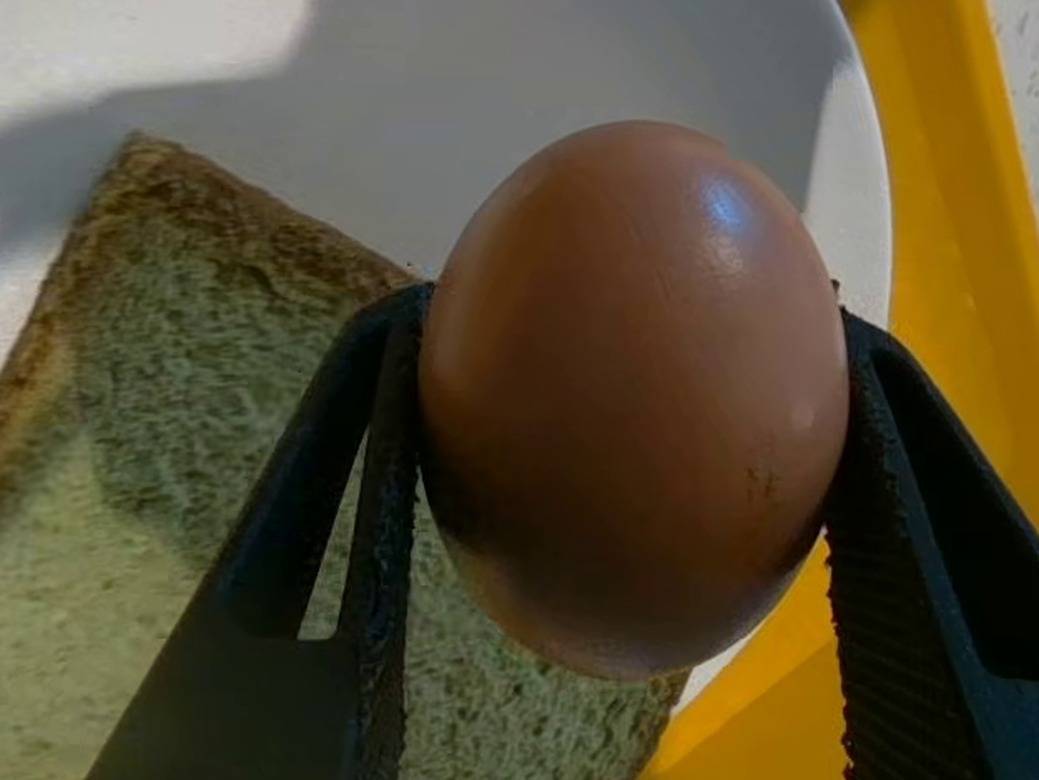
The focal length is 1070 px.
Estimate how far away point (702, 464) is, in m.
0.09
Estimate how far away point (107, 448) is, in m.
0.15
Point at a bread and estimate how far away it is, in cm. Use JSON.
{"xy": [206, 288], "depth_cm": 14.4}
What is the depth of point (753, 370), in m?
0.09
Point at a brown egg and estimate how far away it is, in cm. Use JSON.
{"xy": [635, 341], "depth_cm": 9.0}
